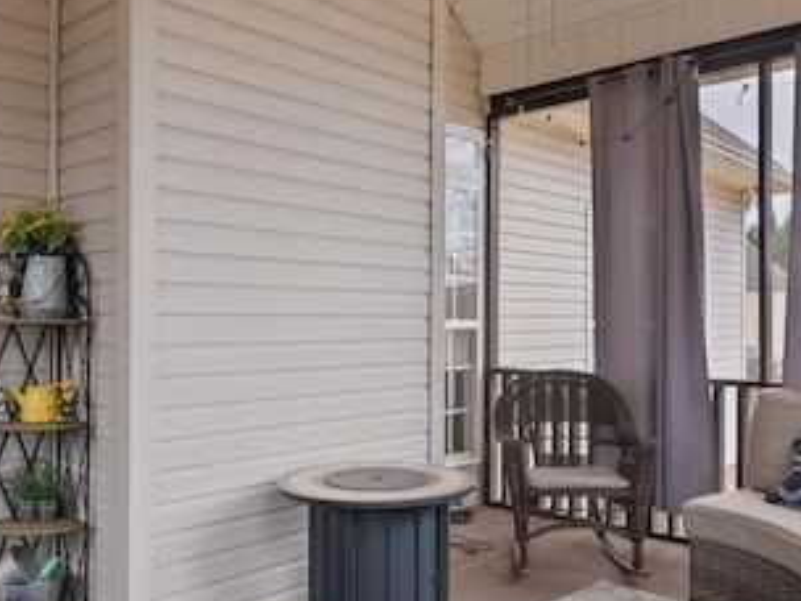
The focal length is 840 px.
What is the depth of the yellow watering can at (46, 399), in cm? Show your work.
Endpoints: (9, 398), (78, 390)
Physical span ≈ 26.4 cm
Span in pixels = √((78 − 9)² + (398 − 390)²) = 69 px
Depth = focal length × physical span / span in pixels = 840 × 26.4 / 69 = 321.4 cm
